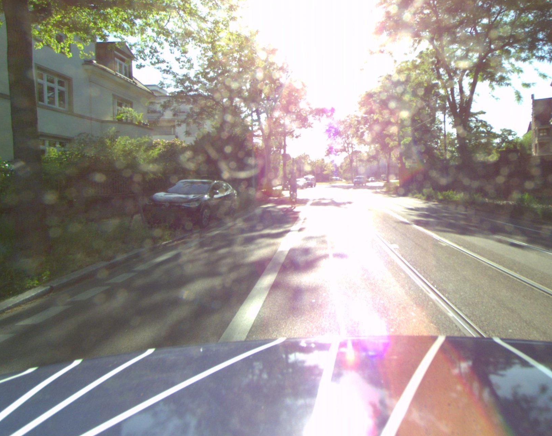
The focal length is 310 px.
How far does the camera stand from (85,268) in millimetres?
6613

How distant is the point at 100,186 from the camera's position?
15406 mm

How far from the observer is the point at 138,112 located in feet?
78.6

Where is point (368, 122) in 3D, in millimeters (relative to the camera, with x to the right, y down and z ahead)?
(15073, -15459, 46937)

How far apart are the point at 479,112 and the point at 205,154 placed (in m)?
36.1

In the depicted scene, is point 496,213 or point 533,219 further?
point 496,213

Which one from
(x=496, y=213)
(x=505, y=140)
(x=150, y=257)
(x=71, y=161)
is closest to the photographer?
(x=150, y=257)

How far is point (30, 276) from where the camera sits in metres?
5.99

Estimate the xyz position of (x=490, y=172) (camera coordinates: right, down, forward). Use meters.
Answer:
(13.25, -2.72, 16.75)

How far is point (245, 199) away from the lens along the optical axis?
1818cm

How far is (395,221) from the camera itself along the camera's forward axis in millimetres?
10834

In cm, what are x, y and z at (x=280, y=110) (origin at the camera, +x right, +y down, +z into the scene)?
(75, -1280, 3644)

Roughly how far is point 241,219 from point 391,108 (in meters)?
17.6

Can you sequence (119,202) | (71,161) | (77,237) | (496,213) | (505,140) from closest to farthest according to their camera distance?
(77,237)
(496,213)
(71,161)
(119,202)
(505,140)

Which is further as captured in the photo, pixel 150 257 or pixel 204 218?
pixel 204 218

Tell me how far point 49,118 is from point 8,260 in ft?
43.5

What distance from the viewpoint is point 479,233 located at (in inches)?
324

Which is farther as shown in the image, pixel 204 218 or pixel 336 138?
pixel 336 138

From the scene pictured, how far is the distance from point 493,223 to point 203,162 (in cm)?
2384

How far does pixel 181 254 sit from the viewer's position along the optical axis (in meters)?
8.09

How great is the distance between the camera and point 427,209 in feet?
47.3

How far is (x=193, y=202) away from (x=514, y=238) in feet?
31.1

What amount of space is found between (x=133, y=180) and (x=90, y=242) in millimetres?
7598
